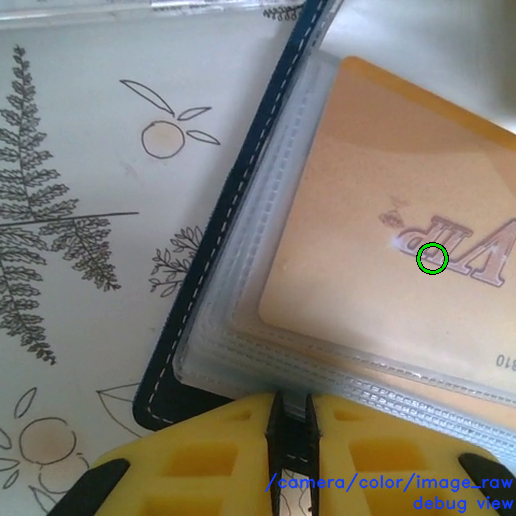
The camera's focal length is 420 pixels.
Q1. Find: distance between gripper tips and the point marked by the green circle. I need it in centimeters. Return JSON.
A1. {"answer_cm": 4.5}

